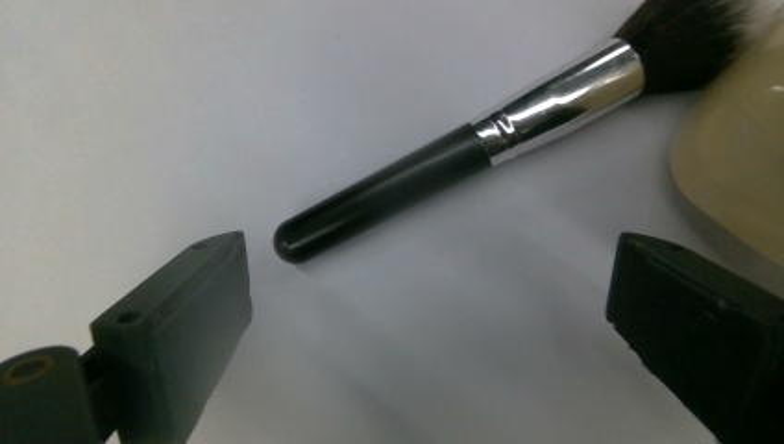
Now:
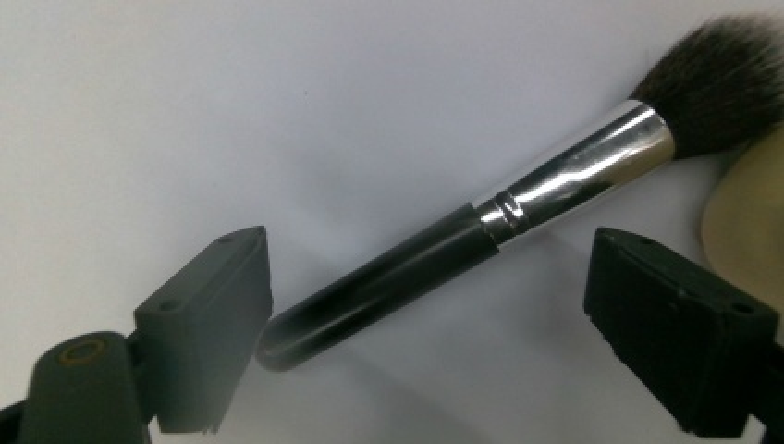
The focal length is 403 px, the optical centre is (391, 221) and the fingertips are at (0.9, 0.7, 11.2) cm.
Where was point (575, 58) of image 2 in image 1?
[570, 13]
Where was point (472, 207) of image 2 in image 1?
[471, 125]
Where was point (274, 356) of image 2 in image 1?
[288, 247]
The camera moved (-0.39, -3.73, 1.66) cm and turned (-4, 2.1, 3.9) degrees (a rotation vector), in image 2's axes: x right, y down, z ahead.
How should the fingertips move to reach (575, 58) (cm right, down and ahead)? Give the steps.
Same point in image 1: (570, 13)
Lens distortion: small
With the camera's turn undone = (570, 13) rotated by (4, -2.1, -3.9) degrees = (544, -32)
Parallax in y = -32 - 58 = -90 px
Pixels from centre = -32 - 221 = -253 px
Depth = (focal length * move down - pixels from centre * move ahead) / parallax = (403 * (-3.73) - (-253) * 1.66) / (-90) = (-1503.19 - (-419.98)) / (-90) = -1083.21 / (-90) = 12.0 cm
Right of the camera = (x - centre x) * depth / focal length = (575 - 391) * 12.0 / 403 = 5.5 cm
Down from the camera = (y - centre y) * depth / focal length = (58 - 221) * 12.0 / 403 = -4.9 cm
From the fingertips = (right, down, depth) - fingertips = (5.5, -4.9, 12.0) - (0.9, 0.7, 11.2) = (4.6, -5.6, 0.8) cm
Would the fingertips close on that exact spot? no
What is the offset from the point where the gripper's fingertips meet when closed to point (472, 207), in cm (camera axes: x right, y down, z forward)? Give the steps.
Same point in image 1: (471, 125)
Lens distortion: small
With the camera's turn undone = (471, 125) rotated by (4, -2.1, -3.9) degrees = (449, 91)
Parallax in y = 91 - 207 = -116 px
Pixels from centre = 91 - 221 = -130 px
Depth = (focal length * move down - pixels from centre * move ahead) / parallax = (403 * (-3.73) - (-130) * 1.66) / (-116) = (-1503.19 - (-215.8)) / (-116) = -1287.39 / (-116) = 11.1 cm
Right of the camera = (x - centre x) * depth / focal length = (472 - 391) * 11.1 / 403 = 2.2 cm
Down from the camera = (y - centre y) * depth / focal length = (207 - 221) * 11.1 / 403 = -0.4 cm
From the fingertips = (right, down, depth) - fingertips = (2.2, -0.4, 11.1) - (0.9, 0.7, 11.2) = (1.3, -1.1, -0.1) cm
Would the fingertips close on that exact spot? maybe
